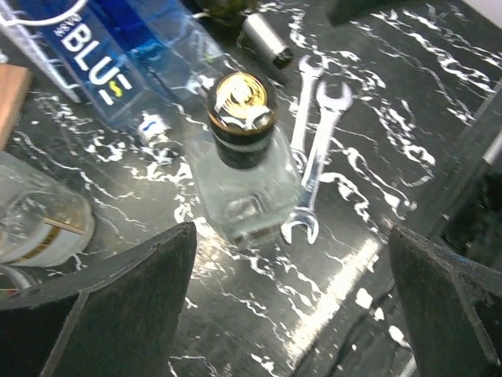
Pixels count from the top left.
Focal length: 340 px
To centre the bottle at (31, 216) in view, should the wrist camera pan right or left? left
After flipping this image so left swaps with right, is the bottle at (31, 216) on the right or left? right
